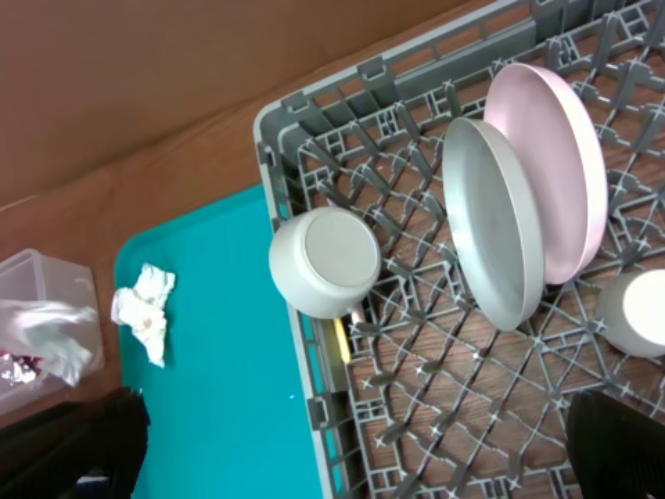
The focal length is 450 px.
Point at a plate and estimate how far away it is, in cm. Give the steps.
Position in the image: (536, 112)
Edge pixels: (516, 63), (591, 260)
Apparent span = √((591 − 516)² + (260 − 63)²) = 211 px
Real span ≈ 16.1 cm
Distance from the camera = focal length × real span ÷ apparent span = 450 × 16.1 ÷ 211 = 34.3 cm
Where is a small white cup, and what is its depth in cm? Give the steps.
Position in the image: (654, 304)
Edge pixels: (649, 270), (659, 355)
Apparent span = √((659 − 649)² + (355 − 270)²) = 86 px
Real span ≈ 6.8 cm
Distance from the camera = focal length × real span ÷ apparent span = 450 × 6.8 ÷ 86 = 35.6 cm
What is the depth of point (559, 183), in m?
0.366
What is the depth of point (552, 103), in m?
0.333
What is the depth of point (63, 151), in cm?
70.1
